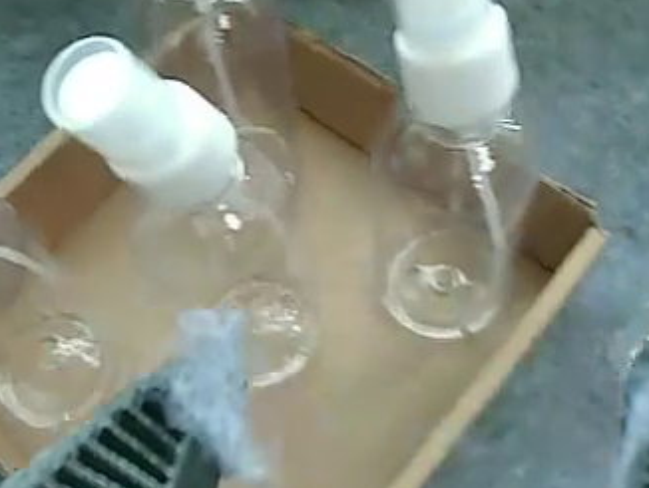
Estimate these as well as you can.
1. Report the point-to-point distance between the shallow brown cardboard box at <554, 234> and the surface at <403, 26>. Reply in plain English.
0.116 m or so.
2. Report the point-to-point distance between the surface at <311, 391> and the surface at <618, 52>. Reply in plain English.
0.161 m or so.
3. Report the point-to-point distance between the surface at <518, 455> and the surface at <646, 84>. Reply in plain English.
0.136 m or so.
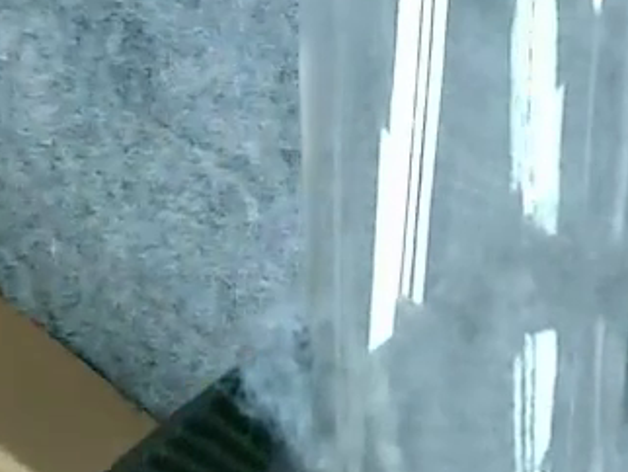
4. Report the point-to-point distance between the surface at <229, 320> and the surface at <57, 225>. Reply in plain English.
0.046 m or so.
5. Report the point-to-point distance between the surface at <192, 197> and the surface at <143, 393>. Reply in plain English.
0.058 m or so.
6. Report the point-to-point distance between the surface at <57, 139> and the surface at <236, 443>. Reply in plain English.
0.112 m or so.
